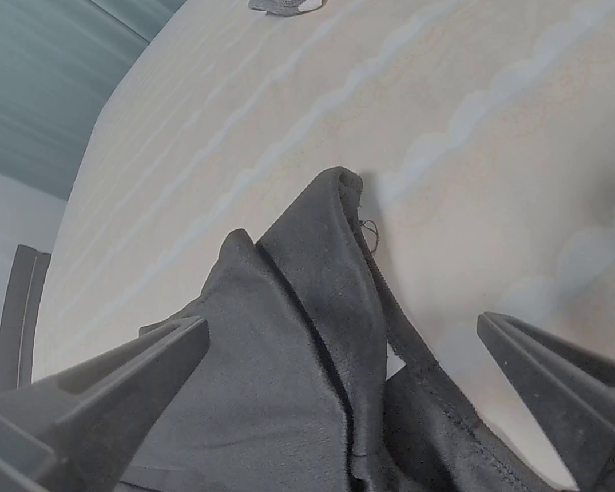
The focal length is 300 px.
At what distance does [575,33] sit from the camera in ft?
0.258

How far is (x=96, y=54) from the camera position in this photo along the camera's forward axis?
116.0 centimetres

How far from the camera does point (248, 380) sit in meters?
0.145

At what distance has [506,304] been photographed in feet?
0.306

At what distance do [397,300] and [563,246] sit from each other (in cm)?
6.6

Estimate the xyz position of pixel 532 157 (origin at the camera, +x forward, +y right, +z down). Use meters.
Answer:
(0.092, 0.088, -0.030)

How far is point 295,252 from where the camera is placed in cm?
13.8

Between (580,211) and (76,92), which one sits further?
(76,92)

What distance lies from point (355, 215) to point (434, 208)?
0.117 feet

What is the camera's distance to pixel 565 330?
0.078 meters

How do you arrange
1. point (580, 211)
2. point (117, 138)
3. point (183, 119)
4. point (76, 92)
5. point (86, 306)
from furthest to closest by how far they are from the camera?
point (76, 92) → point (117, 138) → point (86, 306) → point (183, 119) → point (580, 211)

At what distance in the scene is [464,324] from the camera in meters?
0.102

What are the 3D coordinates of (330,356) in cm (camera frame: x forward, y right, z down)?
(12.0, 0.9, 4.5)

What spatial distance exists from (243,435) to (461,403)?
0.337 feet

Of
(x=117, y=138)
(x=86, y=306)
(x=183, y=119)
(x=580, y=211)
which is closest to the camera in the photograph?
(x=580, y=211)

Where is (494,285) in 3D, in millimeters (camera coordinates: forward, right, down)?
(97, 67, 17)

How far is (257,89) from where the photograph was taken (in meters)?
0.235

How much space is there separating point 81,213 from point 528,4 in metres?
0.861

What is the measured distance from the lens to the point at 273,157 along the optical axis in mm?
195

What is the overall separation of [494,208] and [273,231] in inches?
3.96

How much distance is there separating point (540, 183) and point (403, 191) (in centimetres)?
5.8

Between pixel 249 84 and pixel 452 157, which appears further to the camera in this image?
pixel 249 84

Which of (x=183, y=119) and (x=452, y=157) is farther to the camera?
(x=183, y=119)
